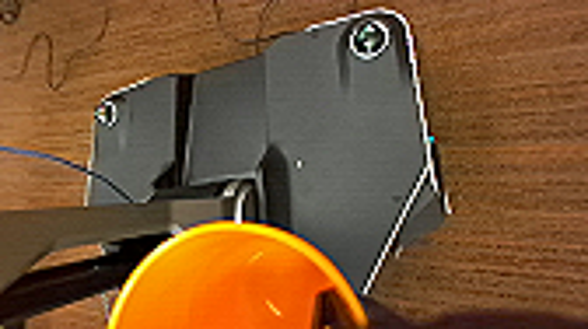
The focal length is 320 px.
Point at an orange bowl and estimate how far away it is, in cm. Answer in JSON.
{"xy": [236, 278], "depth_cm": 16.3}
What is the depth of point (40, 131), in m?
1.03
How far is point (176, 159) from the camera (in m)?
0.58
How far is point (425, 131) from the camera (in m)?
0.41
